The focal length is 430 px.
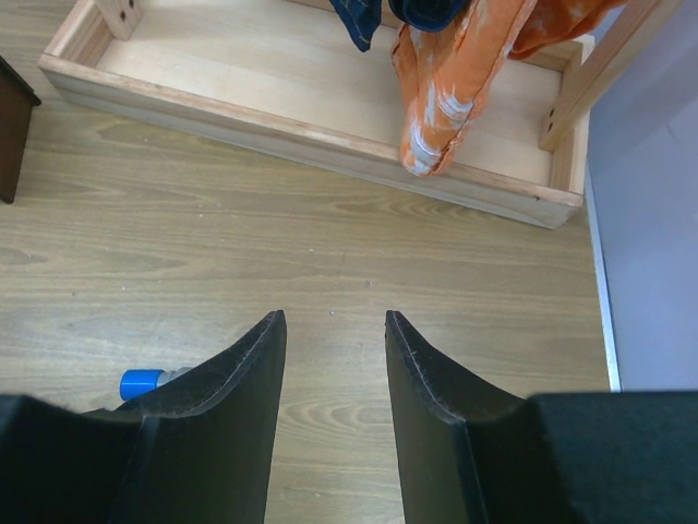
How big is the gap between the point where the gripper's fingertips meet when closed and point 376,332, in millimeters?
276

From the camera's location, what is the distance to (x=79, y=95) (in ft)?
1.509

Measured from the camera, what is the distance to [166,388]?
8.4 centimetres

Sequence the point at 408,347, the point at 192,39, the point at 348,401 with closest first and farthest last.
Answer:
the point at 408,347, the point at 348,401, the point at 192,39

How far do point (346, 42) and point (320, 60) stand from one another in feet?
0.147

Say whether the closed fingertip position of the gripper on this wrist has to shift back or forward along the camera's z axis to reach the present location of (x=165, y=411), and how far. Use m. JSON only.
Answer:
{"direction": "back", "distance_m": 0.081}

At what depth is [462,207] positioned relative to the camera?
0.471 meters

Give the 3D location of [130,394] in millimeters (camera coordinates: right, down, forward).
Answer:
(-188, 110, 360)

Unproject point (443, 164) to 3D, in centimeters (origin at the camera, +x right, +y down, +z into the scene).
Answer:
(8.2, -9.0, 38.6)

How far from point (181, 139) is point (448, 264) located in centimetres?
32.3

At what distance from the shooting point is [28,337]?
0.393 meters

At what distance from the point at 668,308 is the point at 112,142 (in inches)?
23.23

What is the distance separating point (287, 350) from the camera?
0.407 m

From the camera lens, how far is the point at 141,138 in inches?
18.49

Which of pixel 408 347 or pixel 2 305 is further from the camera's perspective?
pixel 2 305

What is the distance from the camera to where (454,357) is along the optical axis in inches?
16.40

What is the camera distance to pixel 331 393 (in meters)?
0.397

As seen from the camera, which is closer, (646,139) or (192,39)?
(646,139)

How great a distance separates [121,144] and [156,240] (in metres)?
0.125

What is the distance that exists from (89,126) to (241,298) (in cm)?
26.6

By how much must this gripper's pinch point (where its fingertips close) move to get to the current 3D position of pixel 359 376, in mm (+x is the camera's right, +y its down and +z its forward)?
(13, 86, 255)

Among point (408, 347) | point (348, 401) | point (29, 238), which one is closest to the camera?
point (408, 347)

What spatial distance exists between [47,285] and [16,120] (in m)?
0.184

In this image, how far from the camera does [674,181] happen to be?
15.90 inches

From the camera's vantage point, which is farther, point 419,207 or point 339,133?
point 419,207

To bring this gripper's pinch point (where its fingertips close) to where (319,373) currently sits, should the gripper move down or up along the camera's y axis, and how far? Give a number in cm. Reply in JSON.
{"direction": "down", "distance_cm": 8.3}

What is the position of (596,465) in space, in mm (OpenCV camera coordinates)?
(18, 15, 31)
